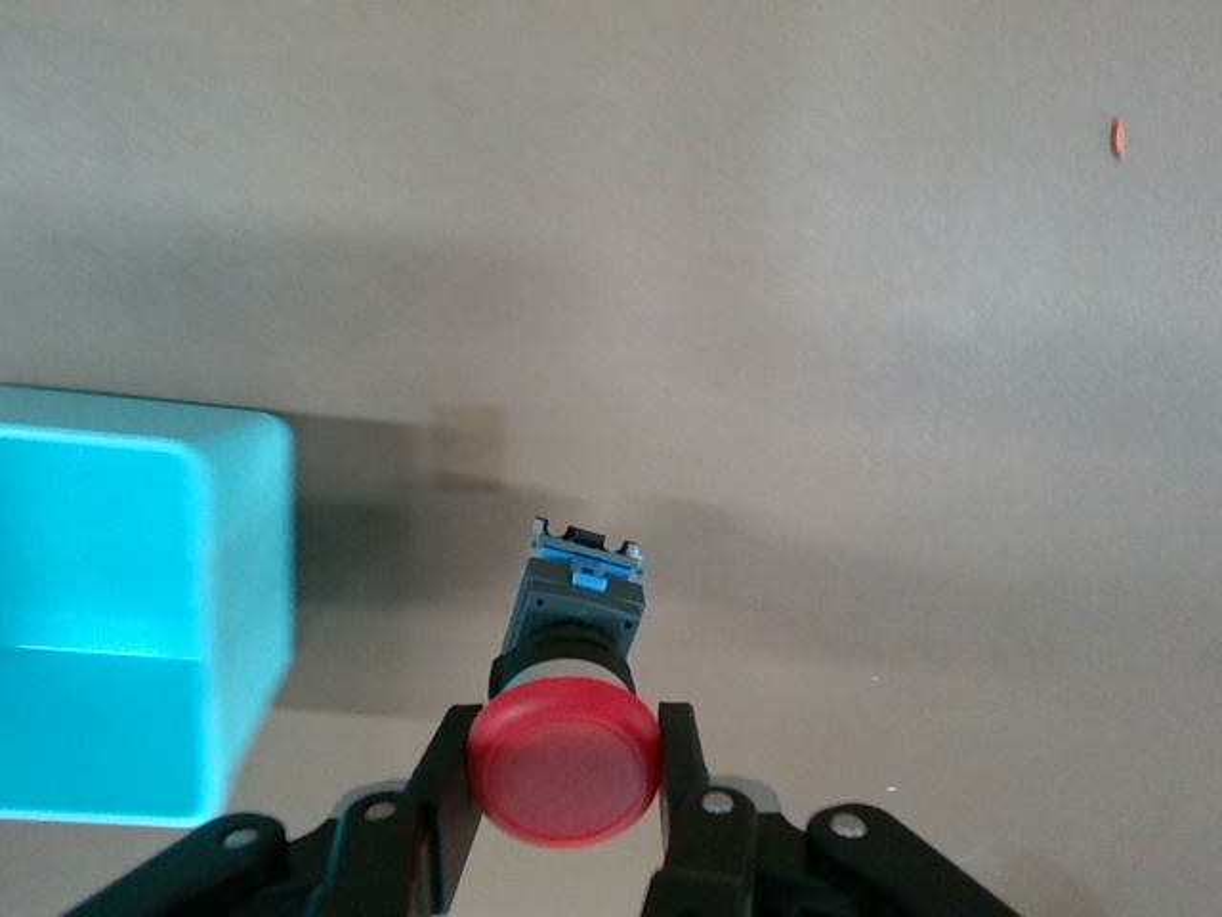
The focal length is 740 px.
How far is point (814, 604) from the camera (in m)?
0.266
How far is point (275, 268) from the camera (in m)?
0.227
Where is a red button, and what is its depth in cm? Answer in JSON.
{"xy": [562, 749], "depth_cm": 13.4}
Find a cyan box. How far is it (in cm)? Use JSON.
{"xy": [146, 511], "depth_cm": 24.4}
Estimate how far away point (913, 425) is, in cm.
25.1
